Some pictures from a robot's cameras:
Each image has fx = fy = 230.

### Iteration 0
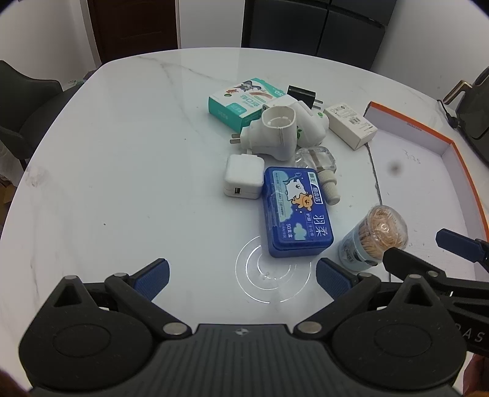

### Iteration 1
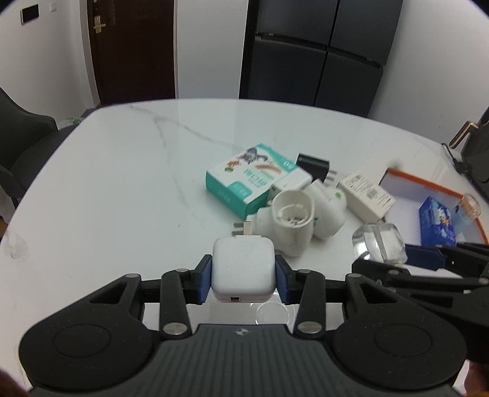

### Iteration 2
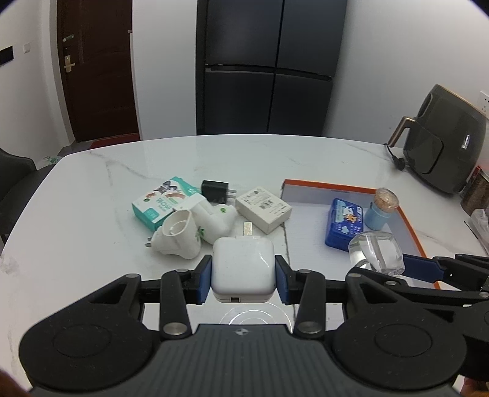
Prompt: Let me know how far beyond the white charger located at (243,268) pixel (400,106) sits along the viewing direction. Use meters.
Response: 0.663 m

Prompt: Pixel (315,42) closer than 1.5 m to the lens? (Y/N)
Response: Y

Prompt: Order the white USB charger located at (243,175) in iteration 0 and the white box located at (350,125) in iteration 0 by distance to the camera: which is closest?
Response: the white USB charger

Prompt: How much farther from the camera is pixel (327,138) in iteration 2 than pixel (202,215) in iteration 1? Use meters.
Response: 0.378 m

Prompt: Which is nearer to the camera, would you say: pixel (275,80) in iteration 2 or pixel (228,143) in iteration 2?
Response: pixel (228,143) in iteration 2

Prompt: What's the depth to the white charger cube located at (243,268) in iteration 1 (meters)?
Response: 0.128 m

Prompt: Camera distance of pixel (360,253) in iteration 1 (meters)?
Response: 0.155 m

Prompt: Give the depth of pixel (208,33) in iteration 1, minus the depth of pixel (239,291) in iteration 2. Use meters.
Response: 0.712 m

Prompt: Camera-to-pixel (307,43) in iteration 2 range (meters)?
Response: 1.004 m

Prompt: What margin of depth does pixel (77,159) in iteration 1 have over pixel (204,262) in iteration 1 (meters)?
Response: 0.173 m

